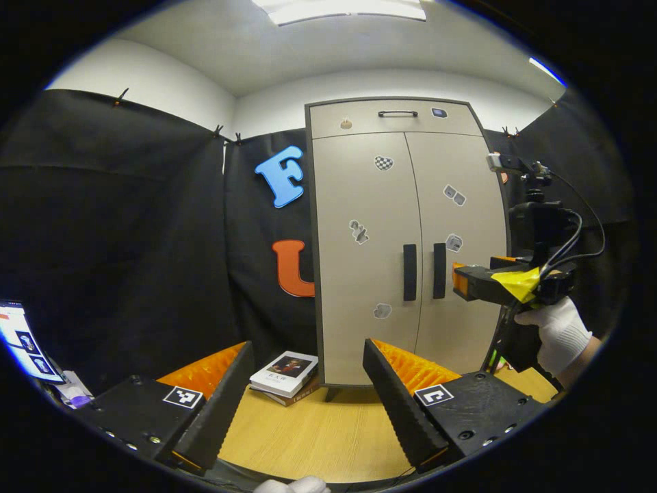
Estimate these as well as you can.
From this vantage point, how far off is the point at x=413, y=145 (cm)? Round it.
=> The camera is 48 centimetres from the point at x=413, y=145.
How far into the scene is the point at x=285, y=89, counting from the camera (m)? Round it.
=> Estimated at 1.32 metres.
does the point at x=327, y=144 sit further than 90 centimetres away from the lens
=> No
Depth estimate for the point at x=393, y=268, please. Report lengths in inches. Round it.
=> Approximately 20 inches.
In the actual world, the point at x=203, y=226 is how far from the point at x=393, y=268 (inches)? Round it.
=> Looks like 32 inches.
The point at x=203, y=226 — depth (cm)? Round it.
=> 86 centimetres from the camera.
